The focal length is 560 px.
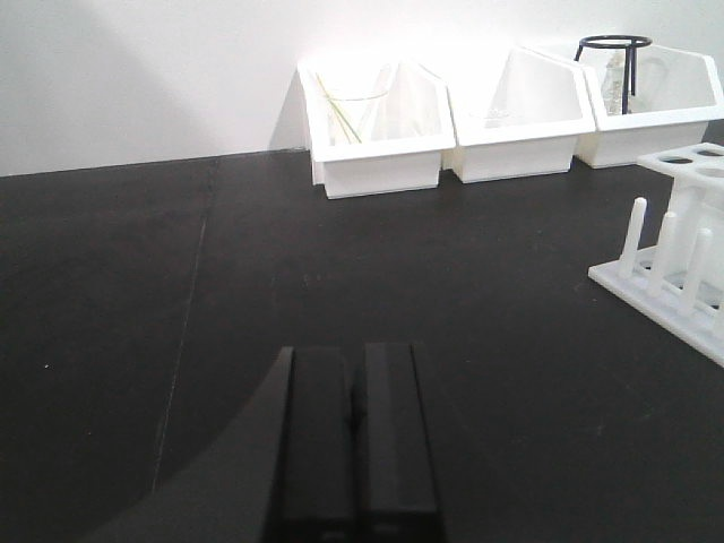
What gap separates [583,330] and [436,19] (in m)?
0.526

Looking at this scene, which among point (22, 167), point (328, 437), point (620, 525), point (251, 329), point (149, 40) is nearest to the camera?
point (328, 437)

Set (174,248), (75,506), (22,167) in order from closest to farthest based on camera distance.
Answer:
(75,506)
(174,248)
(22,167)

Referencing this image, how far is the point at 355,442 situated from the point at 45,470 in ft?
0.982

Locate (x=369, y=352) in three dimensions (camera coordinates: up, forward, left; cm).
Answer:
(-2.1, 10.8, -0.4)

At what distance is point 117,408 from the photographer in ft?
1.168

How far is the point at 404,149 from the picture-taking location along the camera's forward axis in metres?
0.593

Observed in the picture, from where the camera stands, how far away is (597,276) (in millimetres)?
449

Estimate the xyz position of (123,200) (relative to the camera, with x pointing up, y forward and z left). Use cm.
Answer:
(5.4, 67.2, 26.9)

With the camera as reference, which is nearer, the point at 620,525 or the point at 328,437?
the point at 328,437

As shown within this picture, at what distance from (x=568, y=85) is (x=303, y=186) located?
0.331 m

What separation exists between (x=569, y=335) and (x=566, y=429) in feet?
0.298

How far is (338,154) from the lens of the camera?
1.929 feet

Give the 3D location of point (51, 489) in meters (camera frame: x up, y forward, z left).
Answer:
(-0.133, 0.303, 0.161)

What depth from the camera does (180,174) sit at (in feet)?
2.427

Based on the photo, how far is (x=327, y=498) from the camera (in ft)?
0.261

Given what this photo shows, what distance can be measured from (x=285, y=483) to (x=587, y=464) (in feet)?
0.881

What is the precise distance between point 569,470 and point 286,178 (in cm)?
49.9

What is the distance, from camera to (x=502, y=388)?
1.150 feet

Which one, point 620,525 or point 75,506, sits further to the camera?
point 75,506

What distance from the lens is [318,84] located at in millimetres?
650

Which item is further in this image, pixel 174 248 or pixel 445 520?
pixel 174 248

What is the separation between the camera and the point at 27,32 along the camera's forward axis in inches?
27.73
